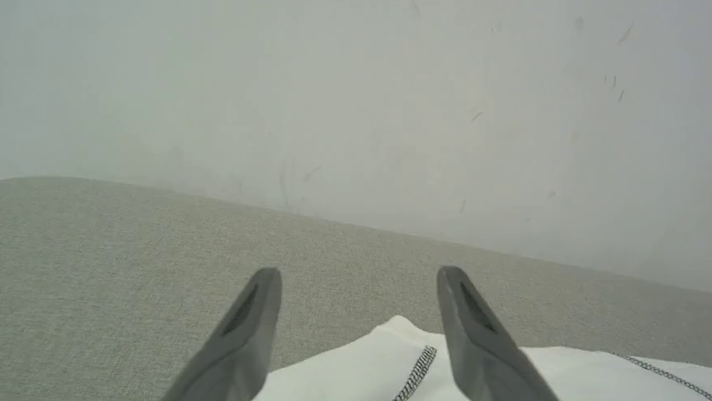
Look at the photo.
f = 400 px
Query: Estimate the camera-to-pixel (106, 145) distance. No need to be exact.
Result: Close to 55 centimeters.
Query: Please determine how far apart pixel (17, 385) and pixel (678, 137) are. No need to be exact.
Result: About 74 centimeters.
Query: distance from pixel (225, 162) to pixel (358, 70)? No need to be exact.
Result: About 22 centimeters apart.
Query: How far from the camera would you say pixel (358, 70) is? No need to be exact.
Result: 51 centimeters, roughly.
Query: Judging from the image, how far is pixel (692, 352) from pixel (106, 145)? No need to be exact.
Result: Around 70 centimeters.
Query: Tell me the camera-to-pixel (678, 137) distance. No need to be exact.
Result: Somewhere near 55 centimeters.
